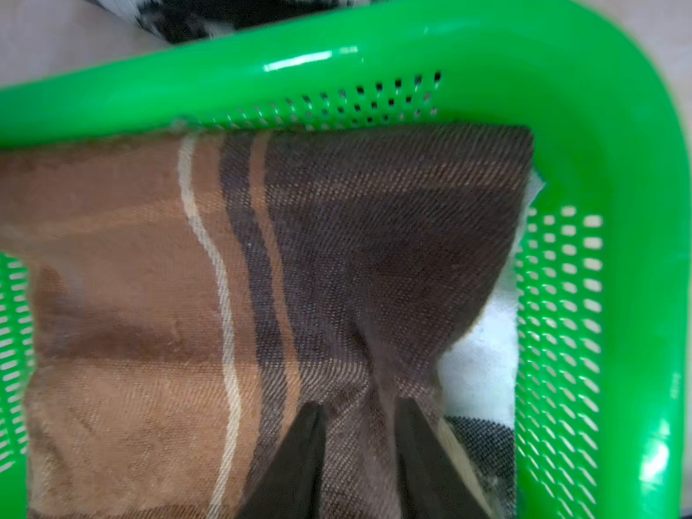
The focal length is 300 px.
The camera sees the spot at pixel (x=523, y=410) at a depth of 16.4 cm.
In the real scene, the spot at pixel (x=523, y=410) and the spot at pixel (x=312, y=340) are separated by 12.3 cm, point to point.
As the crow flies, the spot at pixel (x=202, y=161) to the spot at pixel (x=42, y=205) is 8.4 cm.
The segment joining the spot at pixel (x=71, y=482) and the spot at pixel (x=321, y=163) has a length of 22.9 cm.
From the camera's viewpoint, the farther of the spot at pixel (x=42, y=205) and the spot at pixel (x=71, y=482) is the spot at pixel (x=71, y=482).
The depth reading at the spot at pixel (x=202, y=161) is 13.4 cm.
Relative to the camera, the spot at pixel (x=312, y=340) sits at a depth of 15.8 cm.
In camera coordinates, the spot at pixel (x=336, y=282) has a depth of 14.6 cm.
